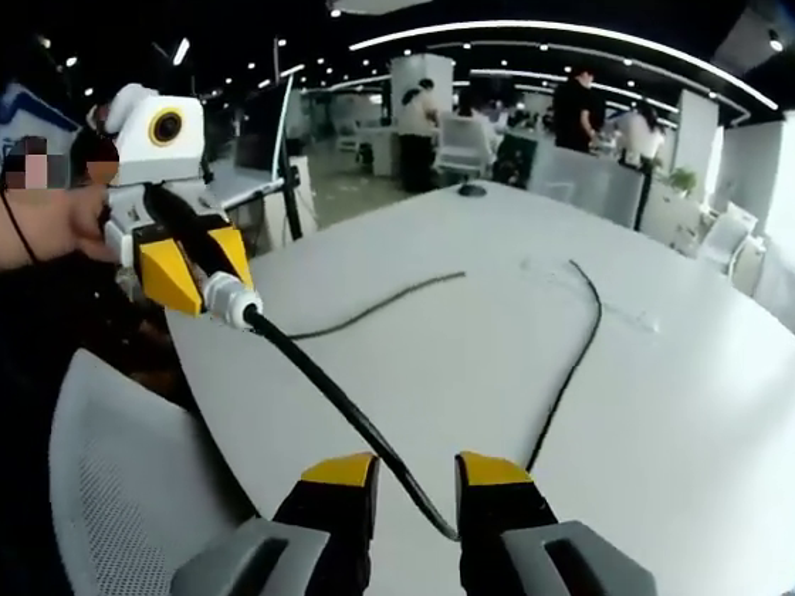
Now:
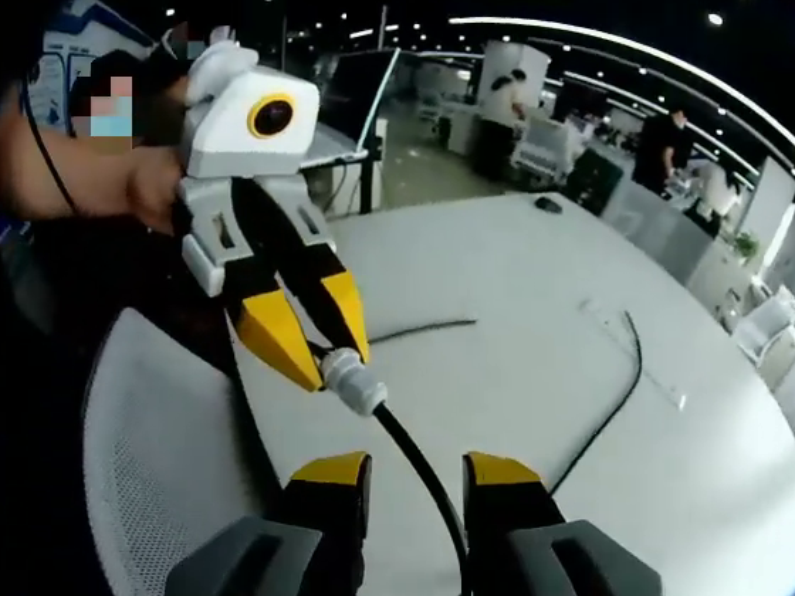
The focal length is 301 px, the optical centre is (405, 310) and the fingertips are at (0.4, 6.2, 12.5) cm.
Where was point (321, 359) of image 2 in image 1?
[202, 283]
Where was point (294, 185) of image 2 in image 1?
[194, 183]
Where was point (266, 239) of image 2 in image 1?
[168, 218]
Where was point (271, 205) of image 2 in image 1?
[174, 197]
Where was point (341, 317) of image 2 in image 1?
[223, 254]
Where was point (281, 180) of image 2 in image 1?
[184, 182]
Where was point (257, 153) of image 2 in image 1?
[160, 160]
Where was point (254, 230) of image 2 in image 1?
[159, 214]
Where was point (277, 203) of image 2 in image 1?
[179, 196]
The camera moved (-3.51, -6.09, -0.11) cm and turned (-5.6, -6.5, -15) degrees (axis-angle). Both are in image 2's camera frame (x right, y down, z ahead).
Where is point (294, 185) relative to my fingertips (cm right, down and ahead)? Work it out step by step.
Match in image 1: (194, 183)
Lens distortion: too large to triangulate
Depth ≈ 16.7 cm
Right of the camera ≈ -6.9 cm
Down from the camera ≈ -7.8 cm
From the fingertips = (right, down, depth) − fingertips = (-6.9, -7.8, 16.7) − (0.4, 6.2, 12.5) = (-7.3, -14.0, 4.2) cm
Between the fingers? no
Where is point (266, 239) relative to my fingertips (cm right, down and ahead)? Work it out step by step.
Match in image 1: (168, 218)
Lens distortion: too large to triangulate
Depth ≈ 15.8 cm
Right of the camera ≈ -8.1 cm
Down from the camera ≈ -4.1 cm
From the fingertips = (right, down, depth) − fingertips = (-8.1, -4.1, 15.8) − (0.4, 6.2, 12.5) = (-8.5, -10.3, 3.3) cm
Between the fingers? no
